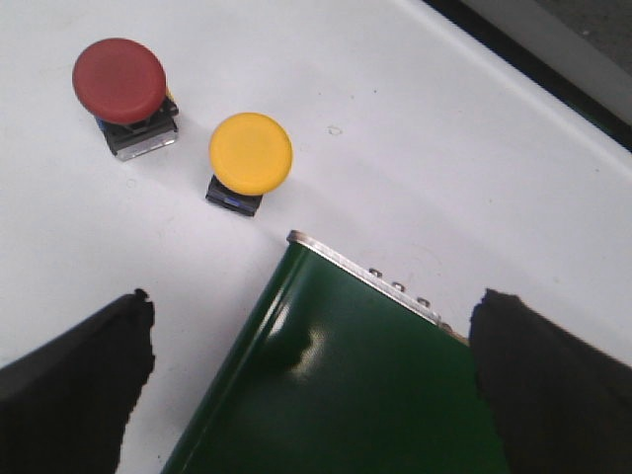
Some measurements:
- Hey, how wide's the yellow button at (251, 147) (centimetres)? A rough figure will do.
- around 4cm
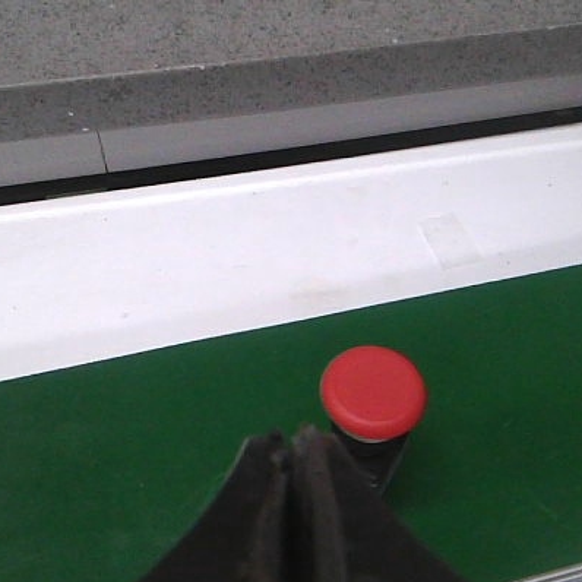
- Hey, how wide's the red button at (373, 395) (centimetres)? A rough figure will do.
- around 4cm
